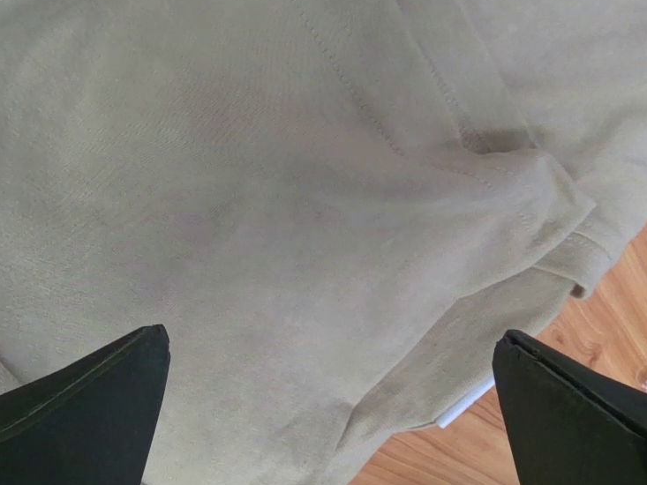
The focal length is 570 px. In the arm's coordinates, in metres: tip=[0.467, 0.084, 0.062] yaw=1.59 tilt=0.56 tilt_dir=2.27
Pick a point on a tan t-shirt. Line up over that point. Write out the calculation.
Tan t-shirt: at (104, 146)
Where the gripper would land: (269, 264)
Gap right in the picture: about -0.041 m
Gap up in the picture: about 0.046 m
Picture right, in the arm's axes = (cos(yaw), sin(yaw)) = (cos(1.59), sin(1.59)) = (-0.019, 1.000)
Picture up, in the arm's axes = (-sin(yaw), cos(yaw)) = (-1.000, -0.019)
Move = gap right * picture right + gap up * picture up = -0.041 * (-0.019, 1.000) + 0.046 * (-1.000, -0.019) = (-0.045, -0.042) m
Goal = tip + move = (0.467, 0.084) + (-0.045, -0.042) = (0.422, 0.042) m
Length of the move = sqrt((-0.045)^2 + (-0.042)^2) = 0.062 m
Lined up before the move (within 0.02 m)? 0.062 >= 0.02, so no
